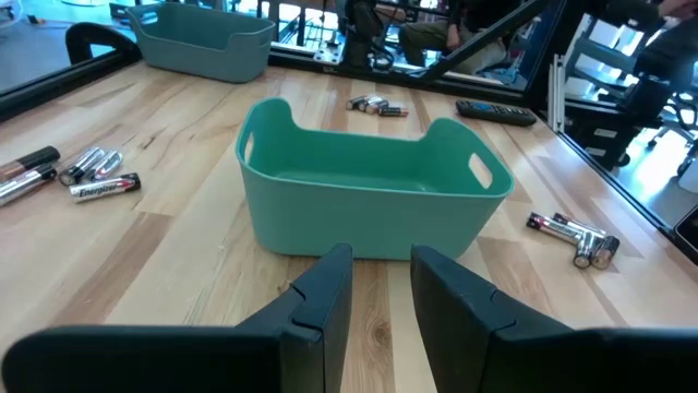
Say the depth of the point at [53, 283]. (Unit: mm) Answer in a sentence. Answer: In this image, the depth of the point at [53, 283] is roughly 218 mm.
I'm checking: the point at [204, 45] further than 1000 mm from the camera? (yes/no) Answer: No
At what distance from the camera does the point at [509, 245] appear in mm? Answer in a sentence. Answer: The camera sees the point at [509, 245] at a depth of 321 mm.
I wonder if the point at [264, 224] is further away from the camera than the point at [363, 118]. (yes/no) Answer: No
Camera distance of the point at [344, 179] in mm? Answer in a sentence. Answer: The depth at the point at [344, 179] is 354 mm.
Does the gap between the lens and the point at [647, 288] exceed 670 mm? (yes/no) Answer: No
